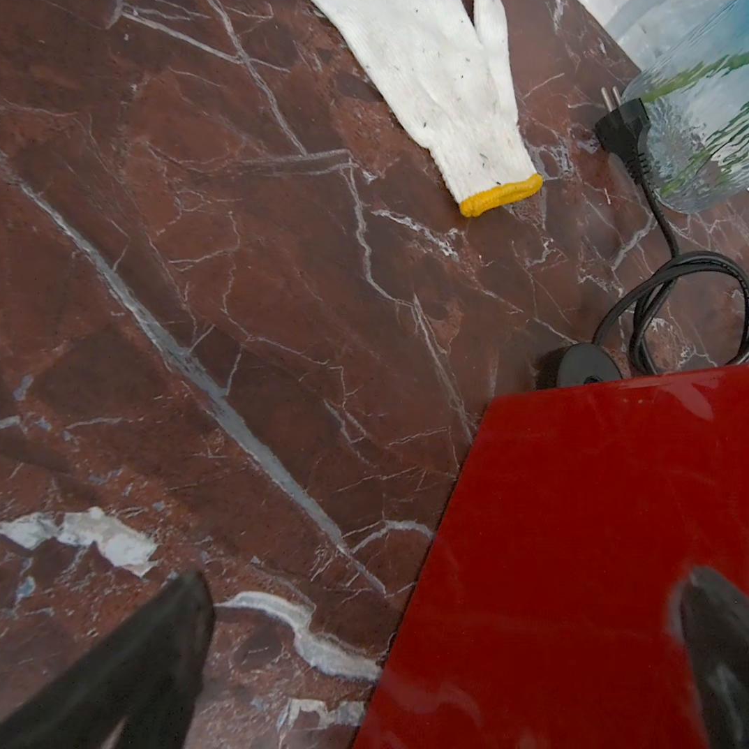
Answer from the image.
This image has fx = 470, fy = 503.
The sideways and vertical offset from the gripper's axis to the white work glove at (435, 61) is 0.5 cm left and 9.5 cm up.
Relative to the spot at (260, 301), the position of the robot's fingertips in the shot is lower.
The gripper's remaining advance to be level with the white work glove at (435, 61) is 26.5 cm.
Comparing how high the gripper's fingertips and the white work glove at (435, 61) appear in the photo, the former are lower.
